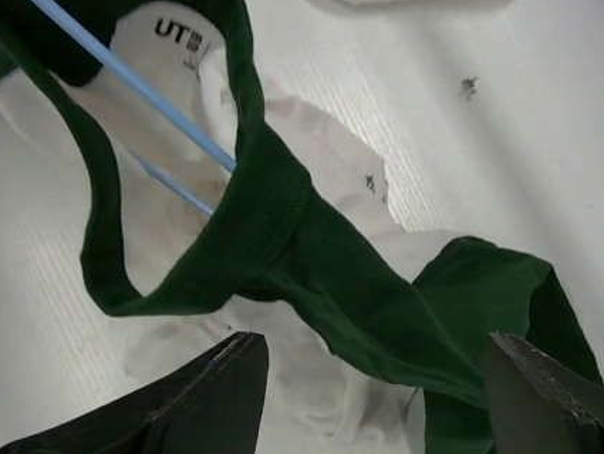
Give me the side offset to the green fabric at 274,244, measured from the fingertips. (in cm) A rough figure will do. 3 centimetres to the left to line up with the green fabric at 274,244.
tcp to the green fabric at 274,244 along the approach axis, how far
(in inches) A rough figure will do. 2 inches in the pointing direction.
